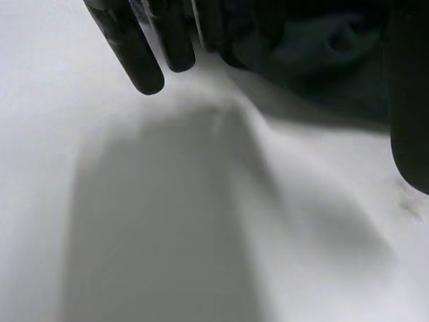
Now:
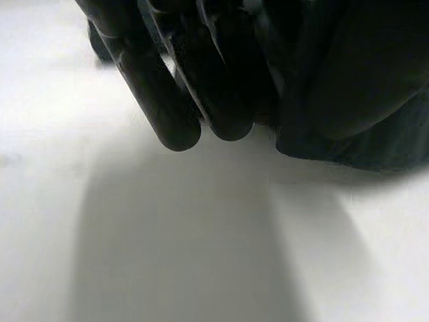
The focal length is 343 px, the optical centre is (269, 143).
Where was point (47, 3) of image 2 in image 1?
out of view
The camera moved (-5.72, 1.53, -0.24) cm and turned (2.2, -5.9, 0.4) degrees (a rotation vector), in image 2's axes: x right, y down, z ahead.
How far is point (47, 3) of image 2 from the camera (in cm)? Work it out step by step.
Same point in image 1: out of view, so can't triangulate
Depth ≈ 51.7 cm
